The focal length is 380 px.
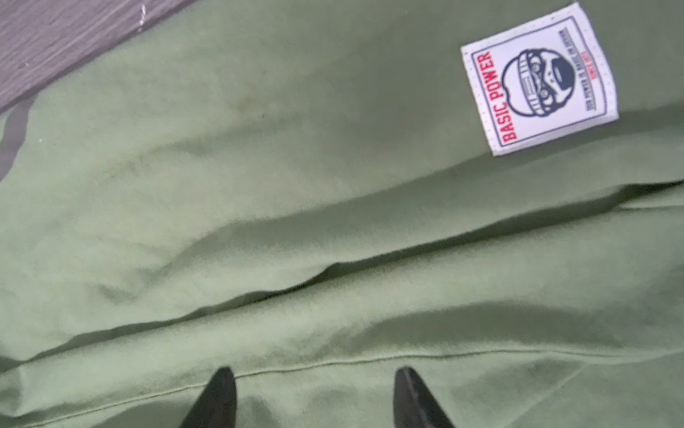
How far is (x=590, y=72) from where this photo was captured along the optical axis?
0.13m

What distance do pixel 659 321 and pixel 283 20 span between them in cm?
17.9

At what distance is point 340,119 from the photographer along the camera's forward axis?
0.519 ft

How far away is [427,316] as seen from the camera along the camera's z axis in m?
0.17

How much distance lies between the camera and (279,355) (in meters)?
0.19

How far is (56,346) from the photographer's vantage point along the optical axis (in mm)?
227

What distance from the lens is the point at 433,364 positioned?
0.577 ft

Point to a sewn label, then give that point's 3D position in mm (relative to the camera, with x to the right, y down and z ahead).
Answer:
[540, 79], at (72, -46, 138)

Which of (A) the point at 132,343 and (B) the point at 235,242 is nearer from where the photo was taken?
(B) the point at 235,242

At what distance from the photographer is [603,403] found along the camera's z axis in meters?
0.16

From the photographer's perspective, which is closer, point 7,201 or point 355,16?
point 355,16

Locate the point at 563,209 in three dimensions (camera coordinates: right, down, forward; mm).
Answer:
(82, -3, 148)

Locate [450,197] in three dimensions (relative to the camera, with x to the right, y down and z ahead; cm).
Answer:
(4.3, -0.7, 15.6)

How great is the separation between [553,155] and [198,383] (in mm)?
194

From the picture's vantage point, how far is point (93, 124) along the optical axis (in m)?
0.19

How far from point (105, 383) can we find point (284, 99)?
0.18 m

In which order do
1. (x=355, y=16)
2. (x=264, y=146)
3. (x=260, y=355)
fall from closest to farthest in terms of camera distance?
(x=355, y=16), (x=264, y=146), (x=260, y=355)
